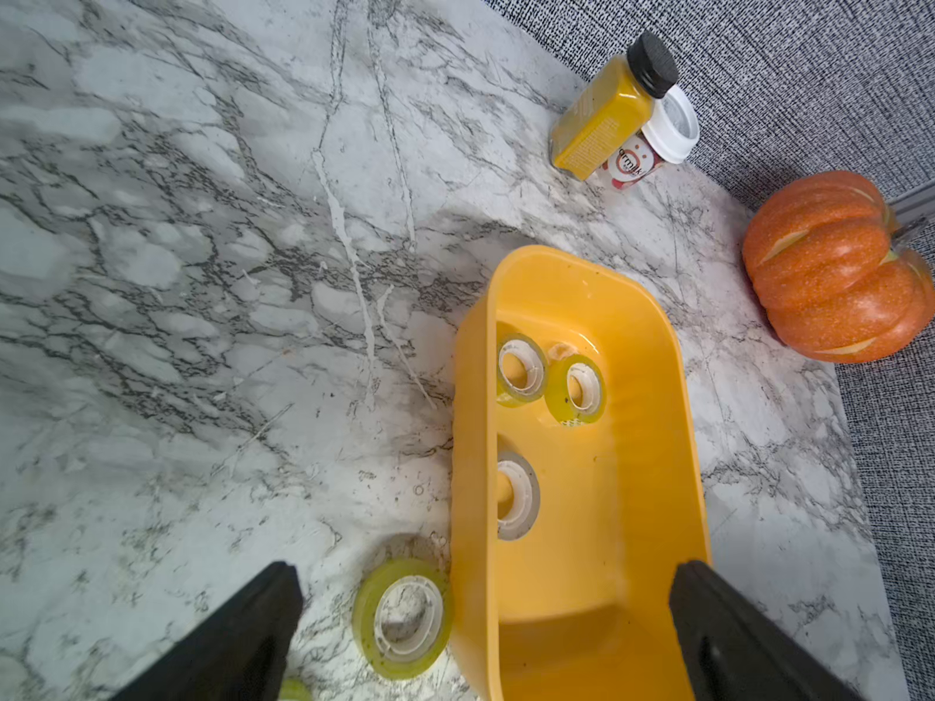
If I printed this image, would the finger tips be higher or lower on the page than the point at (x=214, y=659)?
higher
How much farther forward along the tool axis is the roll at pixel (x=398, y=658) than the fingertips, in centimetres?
around 4.1 cm
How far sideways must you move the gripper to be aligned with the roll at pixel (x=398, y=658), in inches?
1.5 in to the left
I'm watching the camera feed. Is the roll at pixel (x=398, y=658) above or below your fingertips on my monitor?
below
